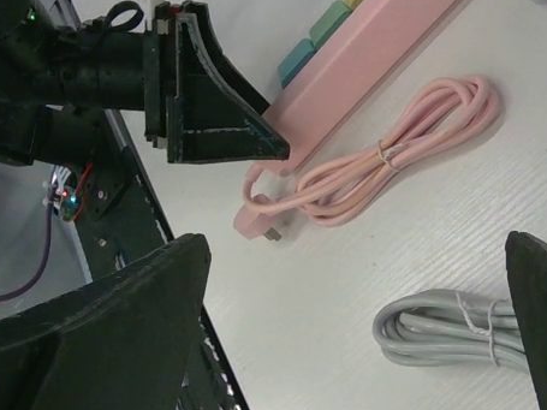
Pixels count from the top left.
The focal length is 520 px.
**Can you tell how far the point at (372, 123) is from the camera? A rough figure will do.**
40 centimetres

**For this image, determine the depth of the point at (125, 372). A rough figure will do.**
11 centimetres

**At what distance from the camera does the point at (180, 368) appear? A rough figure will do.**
14 centimetres

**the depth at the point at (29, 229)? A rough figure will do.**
74 centimetres

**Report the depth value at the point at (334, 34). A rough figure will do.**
39 centimetres

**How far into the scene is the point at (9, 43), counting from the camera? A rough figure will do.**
31 centimetres

